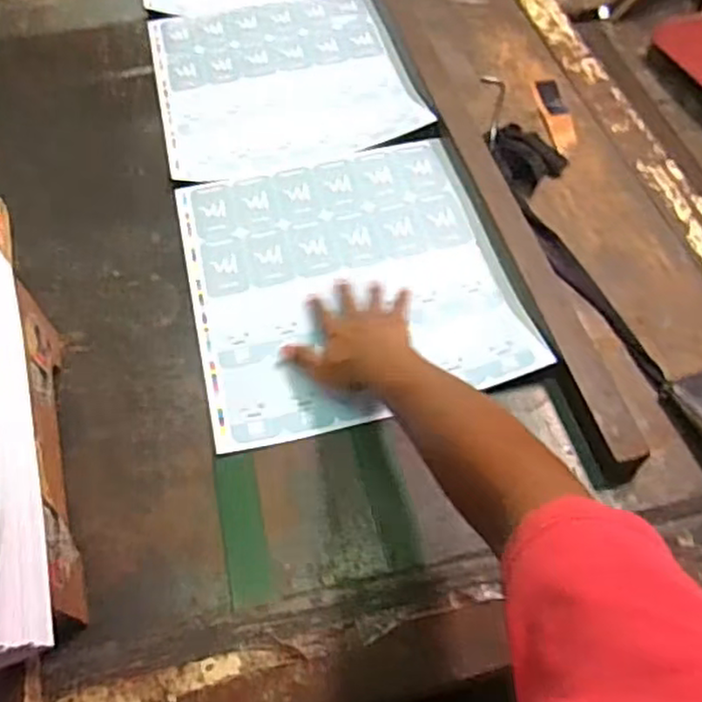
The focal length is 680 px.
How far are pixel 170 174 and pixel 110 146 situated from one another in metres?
0.111

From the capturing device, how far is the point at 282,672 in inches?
22.11

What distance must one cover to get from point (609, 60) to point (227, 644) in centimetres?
243.9

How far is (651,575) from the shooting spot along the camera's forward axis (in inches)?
12.81

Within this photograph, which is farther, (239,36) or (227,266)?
(239,36)

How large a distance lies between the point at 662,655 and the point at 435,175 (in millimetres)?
717

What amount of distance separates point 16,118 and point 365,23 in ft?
1.787

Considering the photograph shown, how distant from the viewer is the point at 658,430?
68.5cm

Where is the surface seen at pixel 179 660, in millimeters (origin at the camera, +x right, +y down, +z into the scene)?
(-144, 260, 570)

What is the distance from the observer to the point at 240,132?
956 millimetres

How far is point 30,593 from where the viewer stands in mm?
459

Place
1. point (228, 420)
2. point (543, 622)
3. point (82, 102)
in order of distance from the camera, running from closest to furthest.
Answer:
point (543, 622) < point (228, 420) < point (82, 102)

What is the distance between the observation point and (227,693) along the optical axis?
0.557m

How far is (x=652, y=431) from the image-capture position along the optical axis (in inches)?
26.97

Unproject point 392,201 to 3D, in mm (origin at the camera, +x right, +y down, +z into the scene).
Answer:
(53, -191, 874)

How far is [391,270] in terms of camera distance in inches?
31.74

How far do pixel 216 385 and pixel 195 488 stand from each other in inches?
4.64

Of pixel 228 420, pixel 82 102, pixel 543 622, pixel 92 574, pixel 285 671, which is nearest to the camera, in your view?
pixel 543 622

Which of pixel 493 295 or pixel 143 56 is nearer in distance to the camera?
pixel 493 295

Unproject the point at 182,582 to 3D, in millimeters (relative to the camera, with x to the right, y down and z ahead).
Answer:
(-154, 212, 621)

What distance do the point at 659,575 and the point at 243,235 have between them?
0.644 m

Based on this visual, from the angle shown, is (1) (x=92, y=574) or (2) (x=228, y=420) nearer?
(1) (x=92, y=574)

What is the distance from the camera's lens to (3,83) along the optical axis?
3.339 feet
